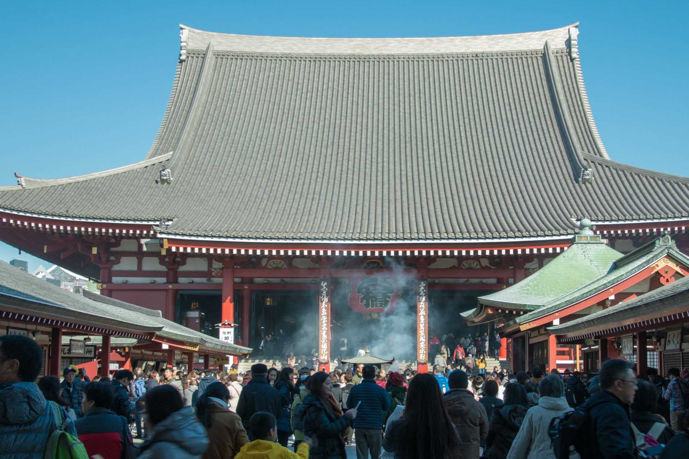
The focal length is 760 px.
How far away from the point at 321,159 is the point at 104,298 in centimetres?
1083

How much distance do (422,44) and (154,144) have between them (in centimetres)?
1205

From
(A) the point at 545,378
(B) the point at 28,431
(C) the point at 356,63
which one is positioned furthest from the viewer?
(C) the point at 356,63

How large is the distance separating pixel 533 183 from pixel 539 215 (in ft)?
8.84

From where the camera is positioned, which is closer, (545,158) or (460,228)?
(460,228)

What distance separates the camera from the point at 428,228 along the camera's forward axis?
22149 millimetres

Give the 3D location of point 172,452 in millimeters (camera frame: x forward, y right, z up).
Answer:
(3417, -773, -1008)

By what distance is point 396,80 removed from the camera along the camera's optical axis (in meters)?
30.7

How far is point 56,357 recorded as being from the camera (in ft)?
42.5

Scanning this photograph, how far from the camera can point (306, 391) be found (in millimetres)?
8040

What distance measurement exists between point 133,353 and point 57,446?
1656 cm

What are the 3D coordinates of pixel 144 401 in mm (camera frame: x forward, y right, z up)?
(3625, -951, -818)

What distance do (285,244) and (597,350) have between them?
9087mm

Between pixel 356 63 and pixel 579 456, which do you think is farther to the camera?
pixel 356 63

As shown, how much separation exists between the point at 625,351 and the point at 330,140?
1619 centimetres

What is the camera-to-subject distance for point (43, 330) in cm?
1433

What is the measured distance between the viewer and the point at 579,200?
23.1 meters

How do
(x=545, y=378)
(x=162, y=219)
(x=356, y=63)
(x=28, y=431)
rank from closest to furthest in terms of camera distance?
(x=28, y=431) < (x=545, y=378) < (x=162, y=219) < (x=356, y=63)

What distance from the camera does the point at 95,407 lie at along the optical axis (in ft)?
16.3

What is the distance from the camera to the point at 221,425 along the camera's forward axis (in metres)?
4.91

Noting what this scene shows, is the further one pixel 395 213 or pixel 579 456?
pixel 395 213

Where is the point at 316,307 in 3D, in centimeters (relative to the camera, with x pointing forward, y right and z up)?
(2718, -99, -278)

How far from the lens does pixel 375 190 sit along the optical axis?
82.5 feet
